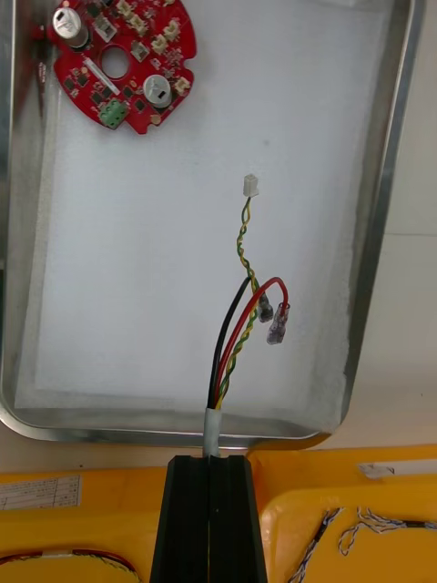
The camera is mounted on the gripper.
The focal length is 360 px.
In terms of distance to the camera, between the surface at (370, 338) and the board at (119, 65) the larger belongs to the surface at (370, 338).
The difference in camera distance, the surface at (412, 373) minus the surface at (66, 514), is 7.3cm.
When the surface at (340, 331) and the surface at (45, 122) are compared by distance to the camera, the closer is the surface at (45, 122).
From the board at (119, 65) to the surface at (358, 80) it is 16.7cm.
